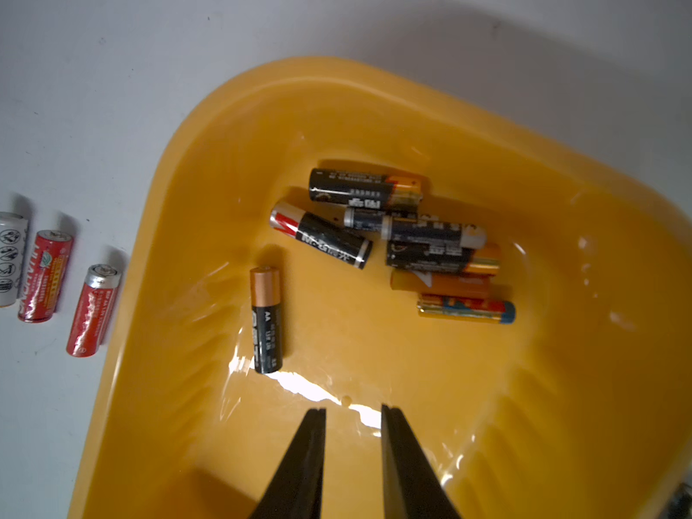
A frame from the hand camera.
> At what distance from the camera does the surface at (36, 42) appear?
around 144 mm
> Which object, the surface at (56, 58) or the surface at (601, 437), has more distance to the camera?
the surface at (56, 58)
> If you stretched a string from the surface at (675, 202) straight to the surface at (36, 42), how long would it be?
around 309 mm
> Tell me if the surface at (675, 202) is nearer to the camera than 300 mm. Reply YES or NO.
YES
